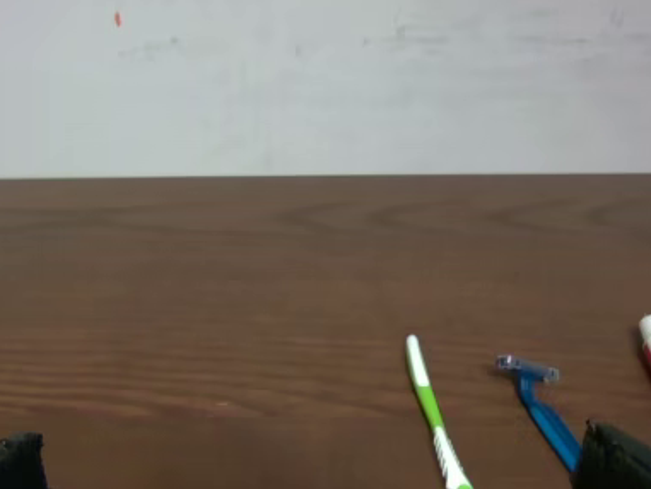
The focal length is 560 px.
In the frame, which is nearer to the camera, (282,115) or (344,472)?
(344,472)

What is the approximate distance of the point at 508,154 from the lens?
2.012 feet

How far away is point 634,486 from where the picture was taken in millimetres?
80

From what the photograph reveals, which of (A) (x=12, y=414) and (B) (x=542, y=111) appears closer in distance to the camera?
(A) (x=12, y=414)

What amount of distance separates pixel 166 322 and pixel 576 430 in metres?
0.27

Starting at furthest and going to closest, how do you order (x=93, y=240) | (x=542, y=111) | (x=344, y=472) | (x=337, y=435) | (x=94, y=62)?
(x=542, y=111), (x=94, y=62), (x=93, y=240), (x=337, y=435), (x=344, y=472)

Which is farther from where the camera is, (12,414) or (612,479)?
(12,414)

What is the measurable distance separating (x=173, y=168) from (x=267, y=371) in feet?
1.11

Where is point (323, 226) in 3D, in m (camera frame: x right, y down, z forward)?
(-0.003, -0.016, 0.519)

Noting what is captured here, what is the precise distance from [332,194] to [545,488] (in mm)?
364

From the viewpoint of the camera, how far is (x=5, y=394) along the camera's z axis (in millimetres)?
330

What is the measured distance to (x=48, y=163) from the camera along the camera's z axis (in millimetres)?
608

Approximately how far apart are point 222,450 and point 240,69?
39.2 centimetres

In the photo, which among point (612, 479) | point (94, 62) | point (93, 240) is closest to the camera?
point (612, 479)

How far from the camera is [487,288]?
1.418ft

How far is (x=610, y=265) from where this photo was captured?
18.10 inches

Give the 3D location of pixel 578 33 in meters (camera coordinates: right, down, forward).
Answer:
(0.243, -0.203, 0.550)

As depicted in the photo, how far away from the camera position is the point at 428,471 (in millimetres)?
285

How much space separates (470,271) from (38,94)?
0.47 m

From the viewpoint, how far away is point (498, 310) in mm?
408

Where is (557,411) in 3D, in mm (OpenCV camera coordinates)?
(133, 96, 322)

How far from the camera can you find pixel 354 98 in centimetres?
57.7

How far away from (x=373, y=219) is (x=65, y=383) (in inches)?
11.95
